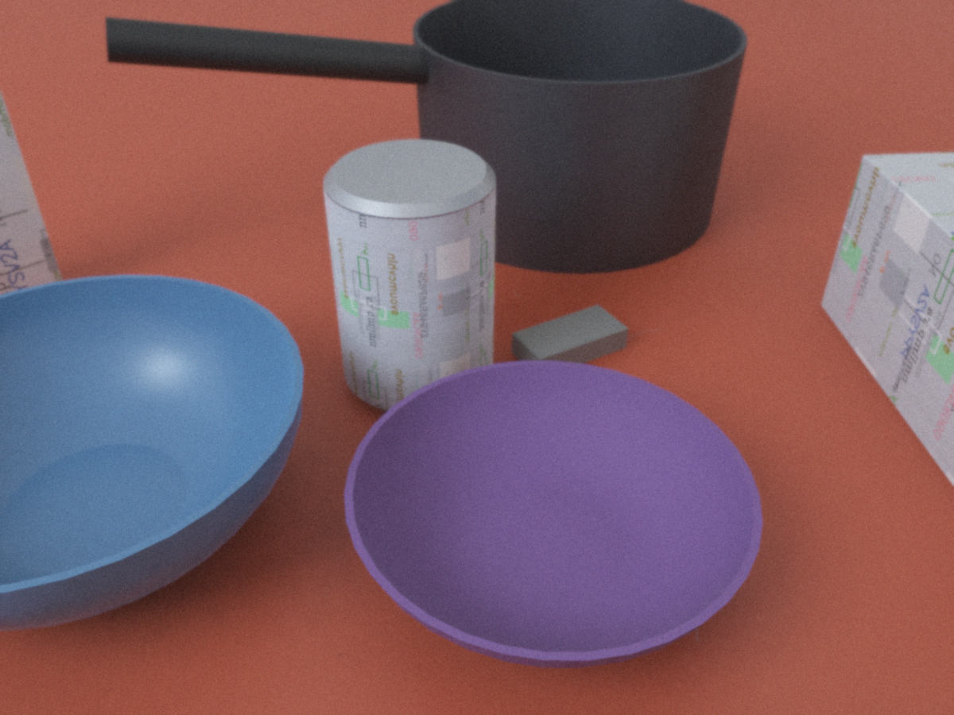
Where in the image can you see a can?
(411,264)

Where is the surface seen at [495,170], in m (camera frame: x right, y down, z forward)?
(0.011, -0.106, 0.490)

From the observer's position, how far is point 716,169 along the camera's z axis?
52.7 centimetres

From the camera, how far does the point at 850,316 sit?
455mm

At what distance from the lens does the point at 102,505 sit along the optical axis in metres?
0.358

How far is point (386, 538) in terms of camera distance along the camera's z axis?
0.323 metres

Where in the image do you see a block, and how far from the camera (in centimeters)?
(572, 338), 43.8 centimeters

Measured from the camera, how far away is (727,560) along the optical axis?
0.307 m

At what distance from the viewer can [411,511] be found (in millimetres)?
344

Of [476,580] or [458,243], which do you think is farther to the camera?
[458,243]

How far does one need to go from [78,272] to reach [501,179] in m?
0.257

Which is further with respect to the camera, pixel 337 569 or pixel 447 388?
pixel 447 388

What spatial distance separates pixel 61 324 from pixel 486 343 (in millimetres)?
195

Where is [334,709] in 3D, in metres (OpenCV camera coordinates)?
(-0.047, 0.117, 0.288)

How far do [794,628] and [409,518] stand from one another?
0.148 m

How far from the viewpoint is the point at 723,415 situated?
16.19 inches

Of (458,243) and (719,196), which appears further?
(719,196)

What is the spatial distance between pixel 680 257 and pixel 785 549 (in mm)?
232

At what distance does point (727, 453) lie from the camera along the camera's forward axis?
336 millimetres
